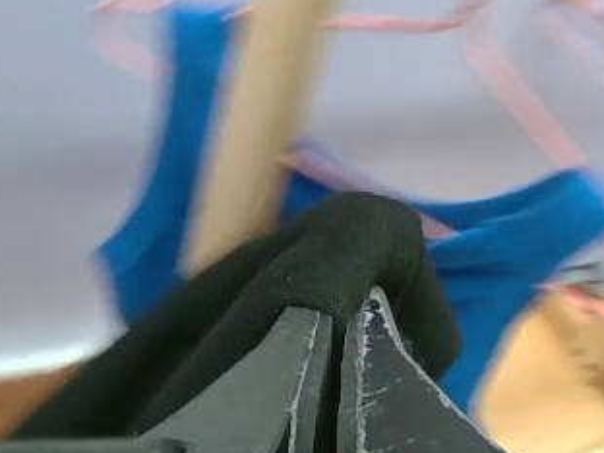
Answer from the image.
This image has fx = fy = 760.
Behind the spot at pixel (510, 239), at a greater camera distance, sits the spot at pixel (484, 419), by 39.1 cm.
The z-distance from the camera to the spot at pixel (399, 30) is 65.0 cm.
The estimated depth of the spot at pixel (388, 109) from the camera is 71.2 cm.
Going straight from the spot at pixel (469, 196) to the spot at pixel (510, 239) covers 45.9 cm.
Between the spot at pixel (469, 196) and the spot at pixel (407, 422), the object deeper in the scene is the spot at pixel (469, 196).
Along the camera's viewing axis, the spot at pixel (560, 99) is 79.7 cm out.
The straight-line distance between the spot at pixel (560, 99) and the spot at pixel (407, 422) is 78.3 cm.
